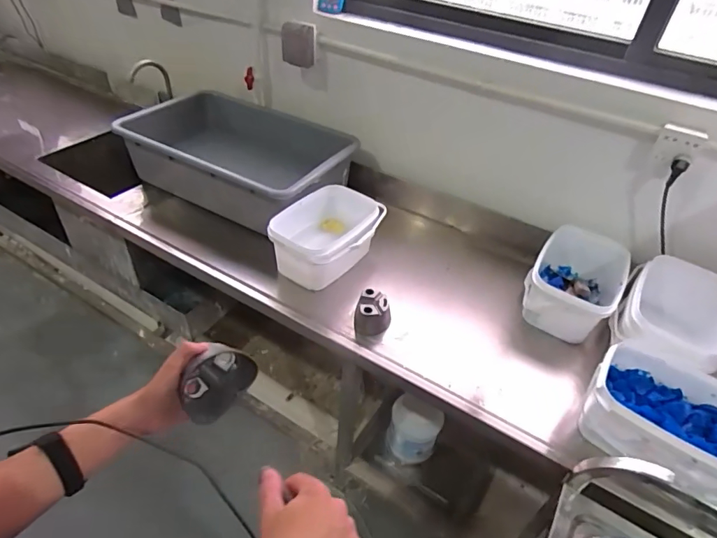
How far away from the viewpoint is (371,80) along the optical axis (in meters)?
1.41

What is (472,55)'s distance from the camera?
1.20 metres

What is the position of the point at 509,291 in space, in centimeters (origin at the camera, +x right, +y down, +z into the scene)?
(41.3, 6.2, 124.3)

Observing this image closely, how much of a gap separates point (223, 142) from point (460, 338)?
1.11m

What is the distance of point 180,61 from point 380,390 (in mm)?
1484

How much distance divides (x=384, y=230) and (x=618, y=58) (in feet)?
2.46

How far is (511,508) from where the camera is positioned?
4.619 feet

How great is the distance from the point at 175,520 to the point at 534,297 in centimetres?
131.2

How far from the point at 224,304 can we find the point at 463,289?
3.297 feet

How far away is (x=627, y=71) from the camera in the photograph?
3.452ft

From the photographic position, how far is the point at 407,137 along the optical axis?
1.63 m

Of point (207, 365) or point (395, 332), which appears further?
point (395, 332)

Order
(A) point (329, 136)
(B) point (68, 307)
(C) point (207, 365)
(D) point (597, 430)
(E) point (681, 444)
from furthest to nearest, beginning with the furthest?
(B) point (68, 307), (A) point (329, 136), (D) point (597, 430), (E) point (681, 444), (C) point (207, 365)

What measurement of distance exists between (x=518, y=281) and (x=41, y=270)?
2.14 metres

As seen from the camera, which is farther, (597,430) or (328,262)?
(328,262)

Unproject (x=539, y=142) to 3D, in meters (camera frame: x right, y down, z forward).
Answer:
(0.588, -0.411, 1.470)

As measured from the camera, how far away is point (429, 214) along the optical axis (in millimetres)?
1441

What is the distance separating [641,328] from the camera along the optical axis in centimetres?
95.3

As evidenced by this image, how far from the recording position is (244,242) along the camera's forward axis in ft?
4.45

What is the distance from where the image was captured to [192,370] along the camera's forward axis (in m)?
0.65

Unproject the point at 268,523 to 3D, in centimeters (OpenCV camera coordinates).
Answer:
(-8.3, 23.3, 41.6)

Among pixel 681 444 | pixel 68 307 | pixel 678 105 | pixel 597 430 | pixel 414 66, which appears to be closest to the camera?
pixel 681 444

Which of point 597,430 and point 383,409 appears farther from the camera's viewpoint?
point 383,409
